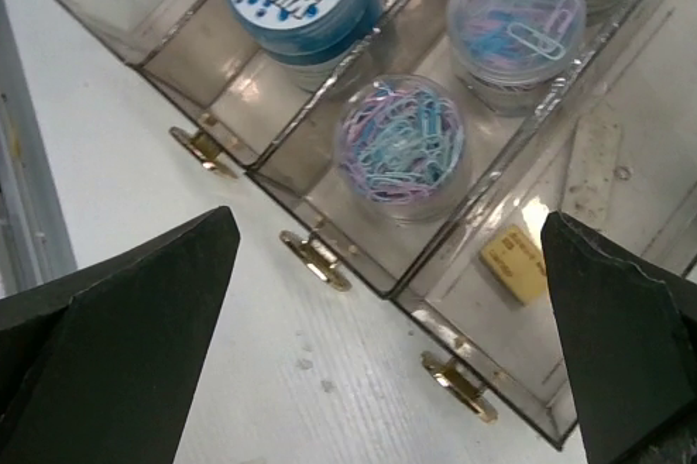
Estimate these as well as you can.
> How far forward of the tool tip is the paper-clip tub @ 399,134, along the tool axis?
Estimated 7.6 cm.
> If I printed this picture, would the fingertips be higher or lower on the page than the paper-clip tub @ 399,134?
In the picture, the fingertips appear lower than the paper-clip tub @ 399,134.
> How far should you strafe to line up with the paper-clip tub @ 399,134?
0.1 cm to the right or so.
